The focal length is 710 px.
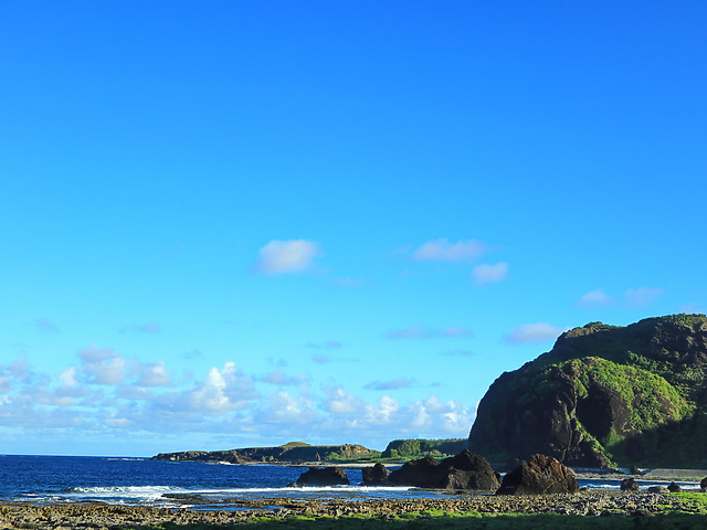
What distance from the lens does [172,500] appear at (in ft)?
240

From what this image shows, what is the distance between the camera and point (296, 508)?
62267mm

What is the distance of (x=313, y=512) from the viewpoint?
5720 centimetres

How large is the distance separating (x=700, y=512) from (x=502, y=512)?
49.1 feet

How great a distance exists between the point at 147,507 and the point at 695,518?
4414 cm

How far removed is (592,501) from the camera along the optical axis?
69.5 m

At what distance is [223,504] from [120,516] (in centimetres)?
1645

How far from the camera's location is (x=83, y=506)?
202 ft

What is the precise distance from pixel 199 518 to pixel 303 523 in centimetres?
872

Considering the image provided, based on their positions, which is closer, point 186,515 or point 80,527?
point 80,527

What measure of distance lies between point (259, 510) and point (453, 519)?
685 inches

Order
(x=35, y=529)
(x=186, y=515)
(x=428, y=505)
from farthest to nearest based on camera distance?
1. (x=428, y=505)
2. (x=186, y=515)
3. (x=35, y=529)

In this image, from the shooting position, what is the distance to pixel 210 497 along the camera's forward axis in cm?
8001

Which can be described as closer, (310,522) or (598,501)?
(310,522)

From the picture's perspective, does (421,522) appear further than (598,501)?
No

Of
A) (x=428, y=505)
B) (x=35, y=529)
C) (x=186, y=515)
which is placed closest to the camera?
(x=35, y=529)

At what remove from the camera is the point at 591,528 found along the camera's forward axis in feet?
142

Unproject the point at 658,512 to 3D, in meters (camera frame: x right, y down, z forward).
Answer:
(23.32, 18.91, 54.14)

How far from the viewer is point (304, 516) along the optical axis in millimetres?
54086

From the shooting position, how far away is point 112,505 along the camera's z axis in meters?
64.7

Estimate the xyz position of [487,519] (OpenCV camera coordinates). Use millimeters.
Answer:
(9635, 18249, 51117)

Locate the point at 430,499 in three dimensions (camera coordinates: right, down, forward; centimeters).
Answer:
(816, 2489, 7575)

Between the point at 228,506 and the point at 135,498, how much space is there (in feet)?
51.1
